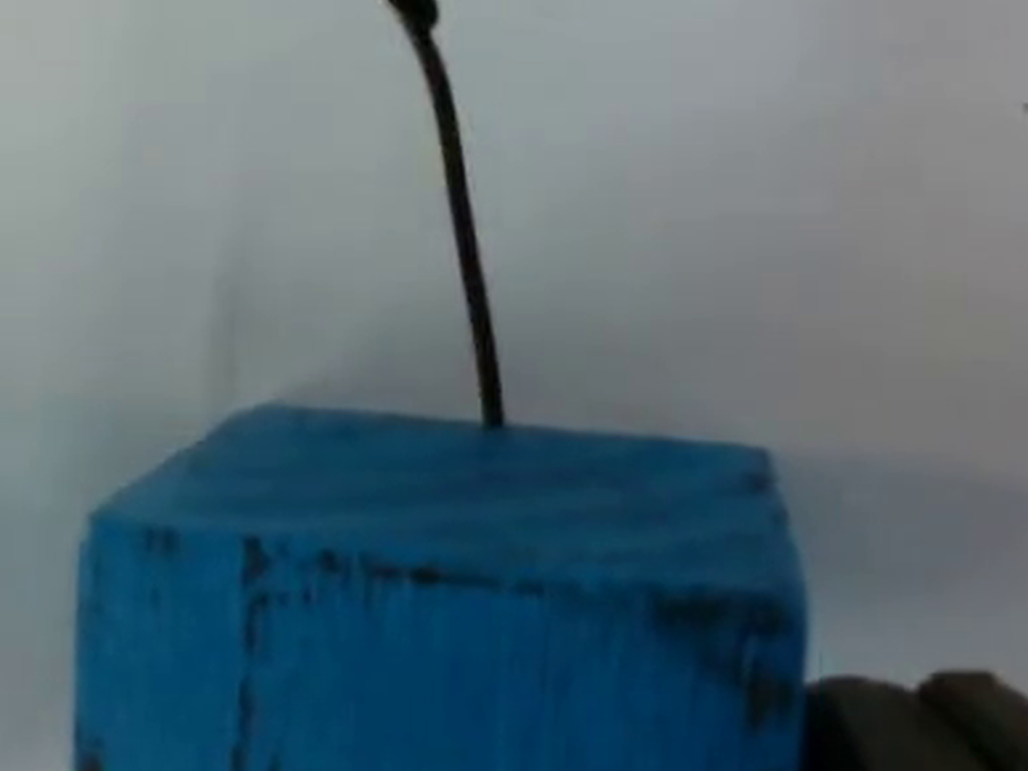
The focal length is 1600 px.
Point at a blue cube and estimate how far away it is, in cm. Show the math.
Location: (434, 685)
Edges: (80, 677), (802, 677)
Apparent size = 802 − 80 = 722 px
Actual size ≈ 5.2 cm
Depth = focal length × actual size ÷ apparent size = 1600 × 5.2 ÷ 722 = 11.5 cm
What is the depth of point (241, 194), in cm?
16.4
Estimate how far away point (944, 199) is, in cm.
14.8
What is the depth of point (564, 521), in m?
0.126
